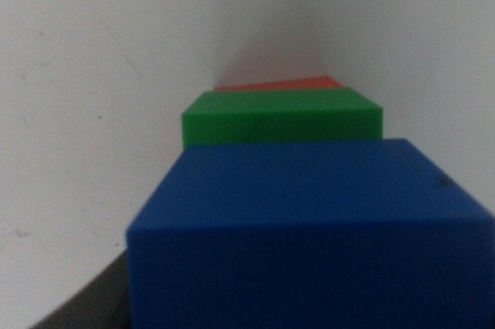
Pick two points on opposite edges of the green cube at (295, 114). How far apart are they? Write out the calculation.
Actual size ~ 6.2 cm
Endpoints: (182, 119), (381, 111)
Size in the image = sqrt((381 - 182)**2 + (119 - 111)**2) = 199 px
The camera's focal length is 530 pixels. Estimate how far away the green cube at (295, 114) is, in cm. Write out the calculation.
Distance from the camera = focal length * actual size / size in the image = 530 * 6.2 / 199 = 16.5 cm
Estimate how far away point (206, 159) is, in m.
0.13
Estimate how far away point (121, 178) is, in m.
0.24
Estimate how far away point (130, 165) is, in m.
0.23
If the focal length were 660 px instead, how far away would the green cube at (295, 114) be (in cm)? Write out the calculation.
Distance from the camera = focal length * actual size / size in the image = 660 * 6.2 / 199 = 20.6 cm
